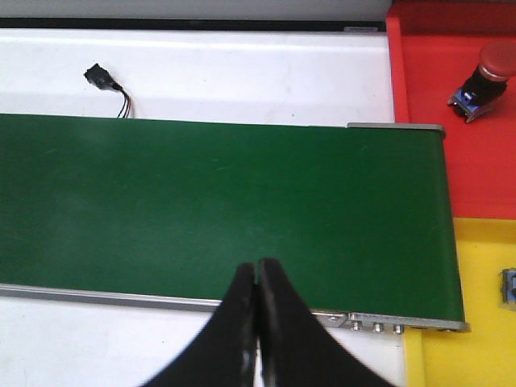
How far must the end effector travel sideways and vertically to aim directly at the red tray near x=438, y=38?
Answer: 202 millimetres right and 68 millimetres up, then it's aligned.
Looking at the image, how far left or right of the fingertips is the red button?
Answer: 206 millimetres right, approximately.
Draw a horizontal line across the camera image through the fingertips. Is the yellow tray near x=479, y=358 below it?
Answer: Yes.
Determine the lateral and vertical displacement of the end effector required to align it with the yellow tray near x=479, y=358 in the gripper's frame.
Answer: The alignment correction needed for the yellow tray near x=479, y=358 in the gripper's own frame is 170 millimetres right and 162 millimetres down.
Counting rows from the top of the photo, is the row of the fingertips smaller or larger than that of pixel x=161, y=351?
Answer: The row number is smaller for the fingertips.
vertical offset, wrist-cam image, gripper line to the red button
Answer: Moving 57 millimetres up aligns it.
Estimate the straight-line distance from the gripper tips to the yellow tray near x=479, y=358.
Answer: The fingertips are 273 millimetres from the yellow tray near x=479, y=358.
